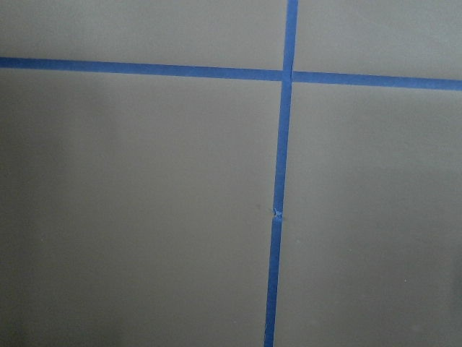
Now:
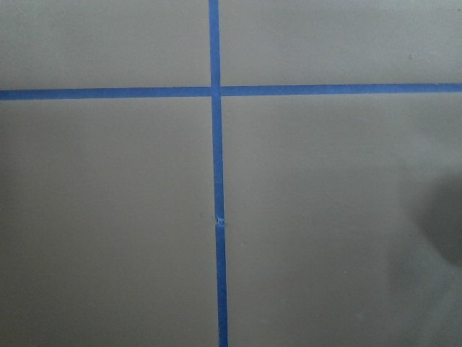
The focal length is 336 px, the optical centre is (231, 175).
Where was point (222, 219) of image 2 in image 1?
[280, 213]
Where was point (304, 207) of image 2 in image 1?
[369, 209]
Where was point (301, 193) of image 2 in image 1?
[367, 193]
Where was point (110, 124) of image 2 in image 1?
[172, 104]
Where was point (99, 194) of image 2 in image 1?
[156, 175]
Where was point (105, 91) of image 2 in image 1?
[170, 68]
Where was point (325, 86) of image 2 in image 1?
[407, 78]
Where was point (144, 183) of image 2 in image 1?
[202, 169]
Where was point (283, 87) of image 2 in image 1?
[361, 76]
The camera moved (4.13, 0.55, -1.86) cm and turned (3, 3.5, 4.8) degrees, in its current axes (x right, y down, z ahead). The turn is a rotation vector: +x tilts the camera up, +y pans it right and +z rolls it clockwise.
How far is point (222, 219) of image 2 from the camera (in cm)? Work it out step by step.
In image 1: (280, 213)
Lens distortion: small
Corrected for the turn = (280, 213) rotated by (-3, -3.5, -4.8) degrees = (263, 227)
Disparity in x = 263 - 222 = 41 px
Pixels from centre = 263 - 231 = 32 px
Depth = (focal length * move right - pixels from centre * move ahead) / disparity = (336 * 4.13 - 32 * (-1.86)) / 41 = (1387.68 - (-59.52)) / 41 = 1447.2 / 41 = 35.3 cm
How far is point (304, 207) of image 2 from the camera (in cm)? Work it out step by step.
In image 1: (369, 209)
Lens distortion: small
Corrected for the turn = (369, 209) rotated by (-3, -3.5, -4.8) degrees = (349, 215)
Disparity in x = 349 - 304 = 45 px
Pixels from centre = 349 - 231 = 118 px
Depth = (focal length * move right - pixels from centre * move ahead) / disparity = (336 * 4.13 - 118 * (-1.86)) / 45 = (1387.68 - (-219.48)) / 45 = 1607.16 / 45 = 35.7 cm
